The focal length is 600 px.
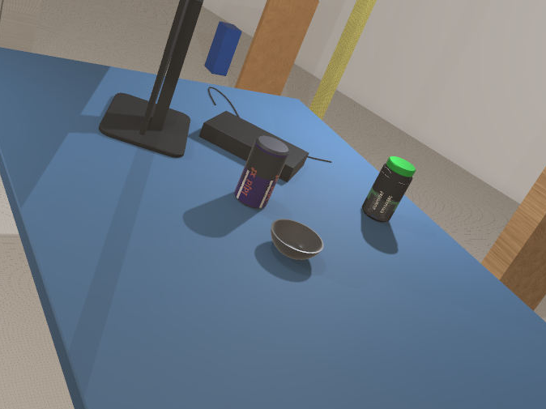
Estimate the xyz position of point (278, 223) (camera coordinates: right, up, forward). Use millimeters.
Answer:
(9, -33, 1040)

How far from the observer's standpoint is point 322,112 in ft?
9.47

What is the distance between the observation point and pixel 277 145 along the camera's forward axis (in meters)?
1.08

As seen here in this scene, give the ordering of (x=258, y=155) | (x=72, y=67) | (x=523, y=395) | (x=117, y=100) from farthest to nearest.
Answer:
(x=72, y=67), (x=117, y=100), (x=258, y=155), (x=523, y=395)

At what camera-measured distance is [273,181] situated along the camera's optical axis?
3.585ft

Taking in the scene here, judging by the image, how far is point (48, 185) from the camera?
926mm

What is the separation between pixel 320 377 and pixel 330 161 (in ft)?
2.45

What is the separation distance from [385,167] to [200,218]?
42.8 centimetres

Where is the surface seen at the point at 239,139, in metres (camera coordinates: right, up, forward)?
(-0.071, 0.137, 1.270)

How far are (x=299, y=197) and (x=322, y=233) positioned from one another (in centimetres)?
12.5

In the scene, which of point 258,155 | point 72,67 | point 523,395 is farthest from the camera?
point 72,67

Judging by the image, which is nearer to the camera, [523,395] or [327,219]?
[523,395]

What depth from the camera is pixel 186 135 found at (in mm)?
1250

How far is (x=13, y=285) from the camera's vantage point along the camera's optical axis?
1.75 metres

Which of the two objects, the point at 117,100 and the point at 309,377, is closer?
the point at 309,377

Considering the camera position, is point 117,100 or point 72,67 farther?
point 72,67

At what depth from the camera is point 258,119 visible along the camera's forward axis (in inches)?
60.02

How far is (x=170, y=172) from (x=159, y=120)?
15.4 centimetres

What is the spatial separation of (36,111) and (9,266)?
0.86m

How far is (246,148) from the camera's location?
1.27m

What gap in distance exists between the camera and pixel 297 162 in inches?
50.61

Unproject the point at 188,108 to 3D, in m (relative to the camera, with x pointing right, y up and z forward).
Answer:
(-0.198, 0.224, 1.406)

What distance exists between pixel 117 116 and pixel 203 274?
1.557ft
